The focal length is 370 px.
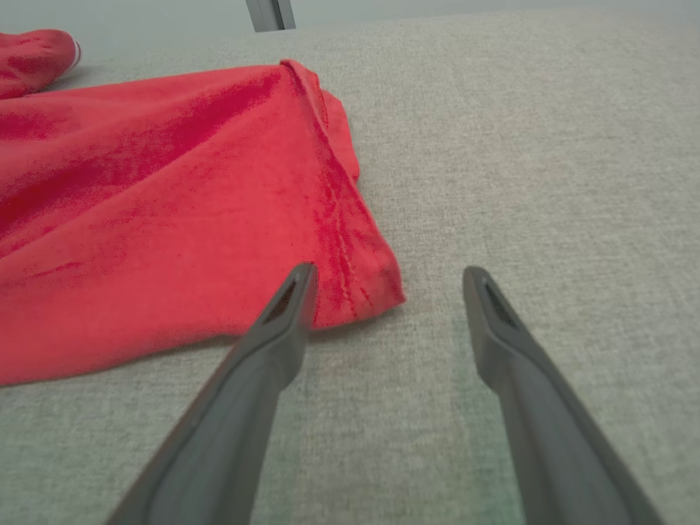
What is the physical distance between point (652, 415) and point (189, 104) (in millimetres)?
212

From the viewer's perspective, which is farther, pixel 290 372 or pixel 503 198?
pixel 503 198

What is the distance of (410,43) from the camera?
0.252 m

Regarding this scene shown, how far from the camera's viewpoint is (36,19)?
57.3cm

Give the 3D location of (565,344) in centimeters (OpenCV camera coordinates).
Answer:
(6.4, 2.5, 10.4)

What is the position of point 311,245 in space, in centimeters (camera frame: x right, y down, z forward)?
(-1.4, -0.6, 13.6)

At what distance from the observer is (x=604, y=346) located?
0.335ft

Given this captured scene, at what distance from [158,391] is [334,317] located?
0.182 feet

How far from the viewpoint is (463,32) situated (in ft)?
0.854

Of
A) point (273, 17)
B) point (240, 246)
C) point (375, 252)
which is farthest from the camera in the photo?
point (273, 17)

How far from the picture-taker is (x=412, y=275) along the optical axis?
126 mm

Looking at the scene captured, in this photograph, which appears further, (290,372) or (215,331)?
(215,331)

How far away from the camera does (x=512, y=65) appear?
212 millimetres

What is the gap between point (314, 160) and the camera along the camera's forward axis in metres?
0.159

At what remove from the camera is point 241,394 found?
2.77 inches

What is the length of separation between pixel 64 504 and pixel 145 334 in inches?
1.87

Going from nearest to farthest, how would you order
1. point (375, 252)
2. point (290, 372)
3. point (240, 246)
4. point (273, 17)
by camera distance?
1. point (290, 372)
2. point (375, 252)
3. point (240, 246)
4. point (273, 17)

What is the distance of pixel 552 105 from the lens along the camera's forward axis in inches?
7.03

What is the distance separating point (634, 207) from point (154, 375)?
0.178 m

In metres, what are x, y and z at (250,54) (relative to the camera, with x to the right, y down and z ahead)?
(-0.069, -0.146, 0.264)

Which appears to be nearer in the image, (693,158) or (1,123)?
(693,158)

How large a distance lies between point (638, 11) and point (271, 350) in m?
0.375

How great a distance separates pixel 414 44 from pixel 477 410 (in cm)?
24.6
